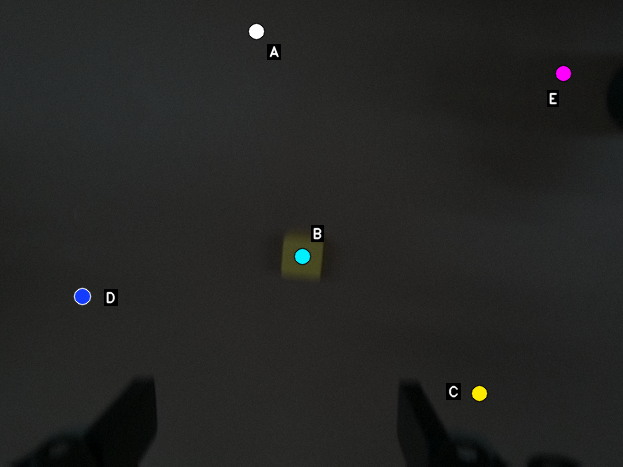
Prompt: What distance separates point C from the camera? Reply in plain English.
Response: That's 579 mm.

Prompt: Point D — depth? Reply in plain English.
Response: Depth: 590 mm.

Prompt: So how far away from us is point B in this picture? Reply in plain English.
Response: I'd say 520 mm.

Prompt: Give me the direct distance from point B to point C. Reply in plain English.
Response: It comes to 324 mm.

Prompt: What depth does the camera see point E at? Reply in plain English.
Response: It's about 508 mm away.

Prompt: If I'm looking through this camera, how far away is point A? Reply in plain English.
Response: It's roughly 520 mm from the lens.

